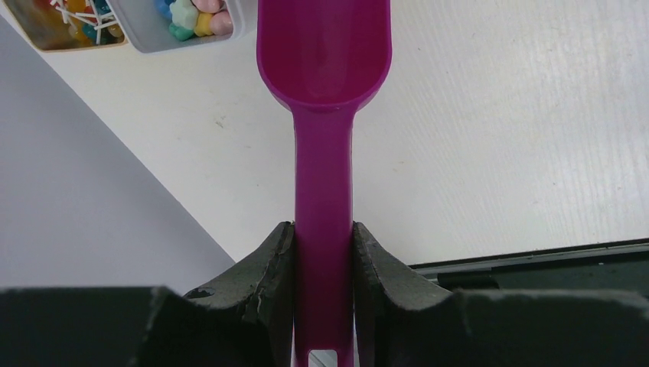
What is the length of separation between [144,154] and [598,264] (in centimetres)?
53.8

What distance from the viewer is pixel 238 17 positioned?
0.219 metres

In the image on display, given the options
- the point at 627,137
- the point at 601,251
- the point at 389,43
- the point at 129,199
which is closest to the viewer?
the point at 389,43

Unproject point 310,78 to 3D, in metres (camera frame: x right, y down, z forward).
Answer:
(-0.008, -0.045, 0.137)

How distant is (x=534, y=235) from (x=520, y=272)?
0.065m

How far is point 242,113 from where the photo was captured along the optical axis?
34.0 cm

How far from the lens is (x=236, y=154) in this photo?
38.0 centimetres

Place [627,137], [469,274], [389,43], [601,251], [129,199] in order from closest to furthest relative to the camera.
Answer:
[389,43]
[627,137]
[601,251]
[469,274]
[129,199]

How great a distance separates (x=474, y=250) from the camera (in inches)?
14.39

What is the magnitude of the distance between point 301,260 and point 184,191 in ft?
1.256

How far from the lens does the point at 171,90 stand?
34.8 cm

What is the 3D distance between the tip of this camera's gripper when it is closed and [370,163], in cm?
19.3

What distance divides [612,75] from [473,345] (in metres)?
0.282

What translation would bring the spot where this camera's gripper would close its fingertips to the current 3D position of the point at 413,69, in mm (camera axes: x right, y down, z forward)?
(69, -112, 113)

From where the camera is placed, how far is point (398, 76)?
0.270 m

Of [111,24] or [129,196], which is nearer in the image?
[111,24]

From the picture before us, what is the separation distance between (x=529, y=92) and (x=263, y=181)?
27.9cm

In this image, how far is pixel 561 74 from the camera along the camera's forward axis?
23.4 cm

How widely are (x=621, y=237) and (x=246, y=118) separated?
14.76 inches

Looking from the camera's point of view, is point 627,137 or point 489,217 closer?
point 627,137

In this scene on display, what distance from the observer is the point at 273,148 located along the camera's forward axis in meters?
0.359

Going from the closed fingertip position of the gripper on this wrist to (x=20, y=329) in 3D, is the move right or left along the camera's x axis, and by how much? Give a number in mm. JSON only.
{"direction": "left", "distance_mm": 27}

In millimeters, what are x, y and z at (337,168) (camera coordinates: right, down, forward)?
(3, -7, 128)

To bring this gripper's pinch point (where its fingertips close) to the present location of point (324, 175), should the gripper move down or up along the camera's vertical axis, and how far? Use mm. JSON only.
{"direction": "up", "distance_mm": 23}

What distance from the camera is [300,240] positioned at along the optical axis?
0.125 metres

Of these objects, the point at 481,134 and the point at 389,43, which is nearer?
the point at 389,43

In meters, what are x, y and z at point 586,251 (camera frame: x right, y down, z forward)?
(0.256, 0.064, 0.326)
